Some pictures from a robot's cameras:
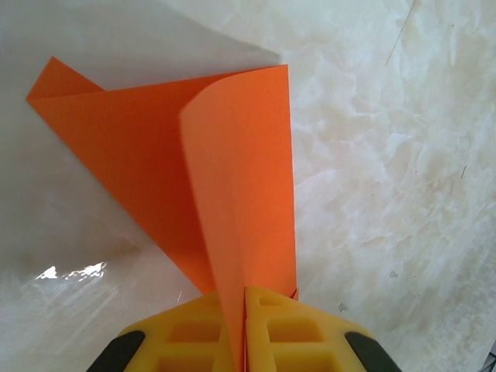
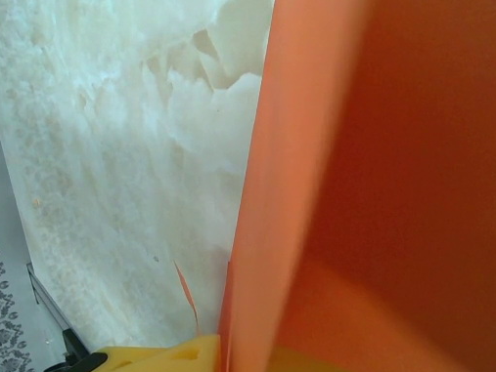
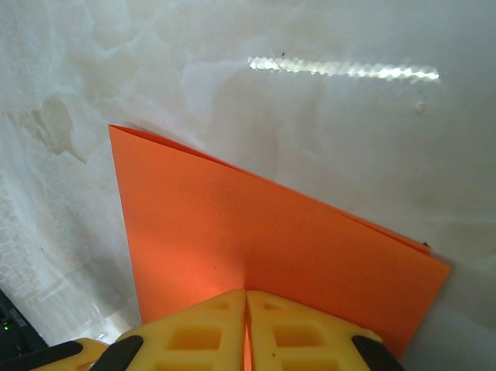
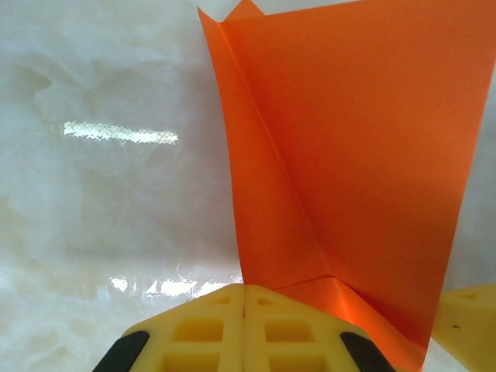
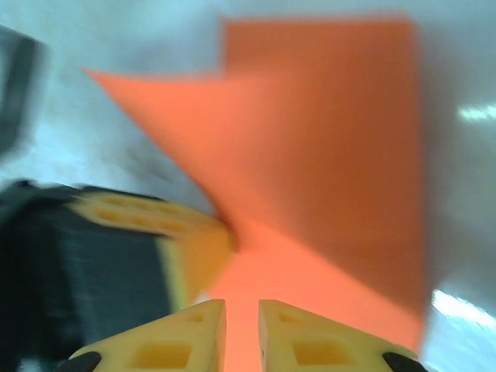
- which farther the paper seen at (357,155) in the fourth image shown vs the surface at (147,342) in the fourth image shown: paper seen at (357,155) in the fourth image shown
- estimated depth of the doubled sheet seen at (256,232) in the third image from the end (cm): 8.0
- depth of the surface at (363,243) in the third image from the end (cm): 6.3
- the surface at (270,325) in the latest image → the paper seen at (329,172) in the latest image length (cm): 6.0
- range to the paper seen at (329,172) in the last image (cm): 11.8
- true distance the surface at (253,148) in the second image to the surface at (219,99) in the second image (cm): 2.3
